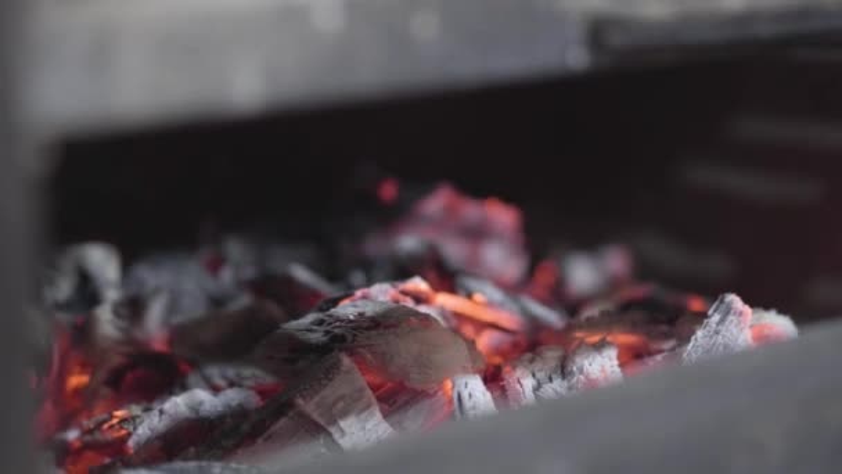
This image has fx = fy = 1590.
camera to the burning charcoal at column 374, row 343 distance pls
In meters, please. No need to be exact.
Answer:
Approximately 0.65 m.
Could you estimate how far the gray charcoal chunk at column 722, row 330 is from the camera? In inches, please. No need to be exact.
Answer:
Close to 25 in.
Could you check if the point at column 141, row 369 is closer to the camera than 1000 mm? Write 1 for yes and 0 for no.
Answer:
1
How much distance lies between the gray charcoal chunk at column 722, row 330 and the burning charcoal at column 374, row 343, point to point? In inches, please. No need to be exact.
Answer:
Somewhere around 6 in.
